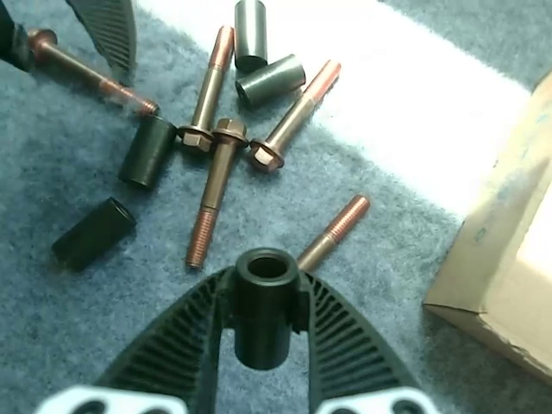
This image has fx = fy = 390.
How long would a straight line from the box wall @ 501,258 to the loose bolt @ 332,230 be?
2.9 in
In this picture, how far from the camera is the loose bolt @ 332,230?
7.5 in
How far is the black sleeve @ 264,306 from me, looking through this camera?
4.4 in
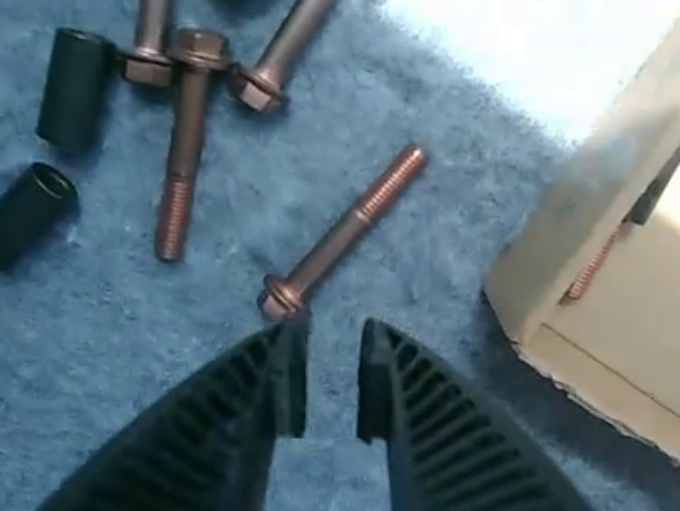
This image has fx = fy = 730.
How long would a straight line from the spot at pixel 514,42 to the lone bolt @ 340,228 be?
3.2 in
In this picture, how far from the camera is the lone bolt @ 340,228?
9.5 in
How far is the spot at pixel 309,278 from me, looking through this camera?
9.6 in
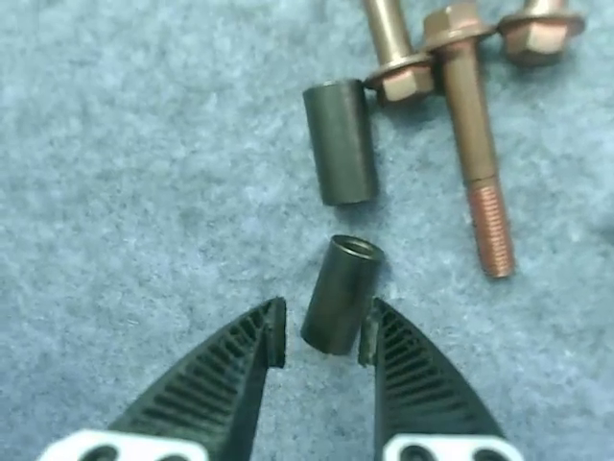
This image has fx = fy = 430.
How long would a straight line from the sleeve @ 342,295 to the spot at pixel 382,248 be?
0.8 in
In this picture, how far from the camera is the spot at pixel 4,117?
6.4 in
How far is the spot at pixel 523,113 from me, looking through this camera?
4.7 in
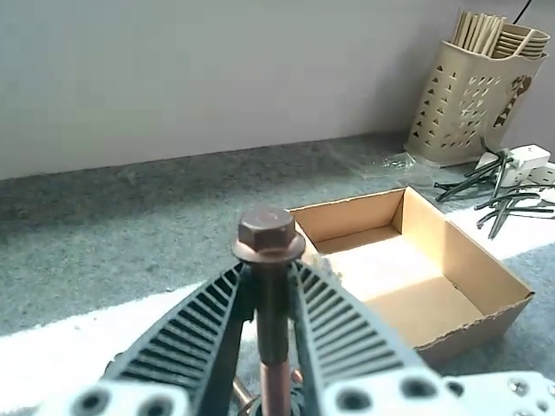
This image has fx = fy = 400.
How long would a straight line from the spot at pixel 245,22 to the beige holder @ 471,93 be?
13.6 in
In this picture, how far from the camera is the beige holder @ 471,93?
23.6 in
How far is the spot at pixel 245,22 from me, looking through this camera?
20.0 in
